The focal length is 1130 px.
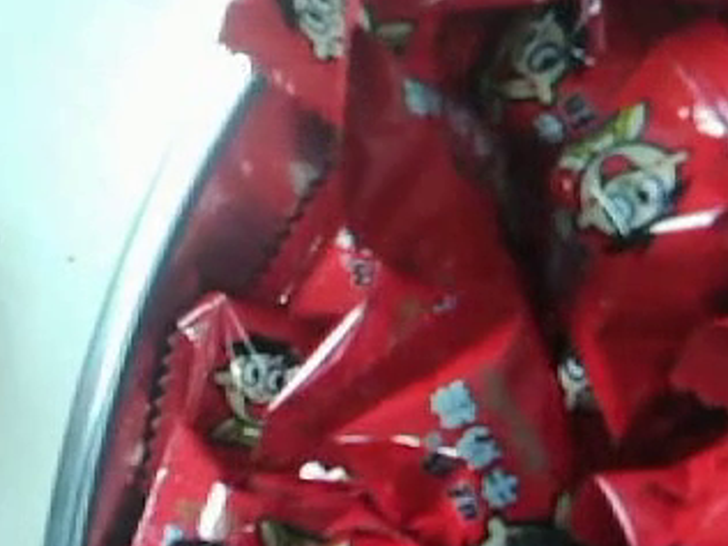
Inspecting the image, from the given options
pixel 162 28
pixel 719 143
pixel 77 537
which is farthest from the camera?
pixel 162 28

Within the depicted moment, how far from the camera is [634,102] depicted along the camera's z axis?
0.12m

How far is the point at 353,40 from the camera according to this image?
118mm

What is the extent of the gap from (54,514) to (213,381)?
0.03m

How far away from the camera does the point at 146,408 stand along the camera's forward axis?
0.513 feet

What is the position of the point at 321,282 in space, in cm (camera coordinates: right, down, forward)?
(-0.6, 0.1, 15.5)

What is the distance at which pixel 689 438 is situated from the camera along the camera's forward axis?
111mm

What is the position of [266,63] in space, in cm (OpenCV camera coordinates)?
(-1.2, -2.6, 14.0)

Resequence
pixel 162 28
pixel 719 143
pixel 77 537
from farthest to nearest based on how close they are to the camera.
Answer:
pixel 162 28 → pixel 77 537 → pixel 719 143

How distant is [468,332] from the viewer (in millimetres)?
120

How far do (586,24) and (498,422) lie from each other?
4.3 cm

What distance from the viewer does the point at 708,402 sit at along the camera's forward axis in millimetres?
106

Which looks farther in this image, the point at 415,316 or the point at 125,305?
the point at 125,305

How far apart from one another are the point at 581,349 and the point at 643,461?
0.042 feet

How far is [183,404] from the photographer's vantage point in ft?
0.50

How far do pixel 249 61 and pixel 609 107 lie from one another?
0.156ft

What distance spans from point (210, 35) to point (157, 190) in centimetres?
6.4

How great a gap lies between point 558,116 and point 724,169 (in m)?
0.02

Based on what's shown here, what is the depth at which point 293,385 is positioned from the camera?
12.6 centimetres

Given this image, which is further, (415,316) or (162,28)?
(162,28)

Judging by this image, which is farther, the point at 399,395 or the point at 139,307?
the point at 139,307

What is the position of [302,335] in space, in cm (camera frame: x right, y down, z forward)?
(-0.8, 0.8, 15.4)

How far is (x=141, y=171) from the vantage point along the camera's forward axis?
0.713 feet
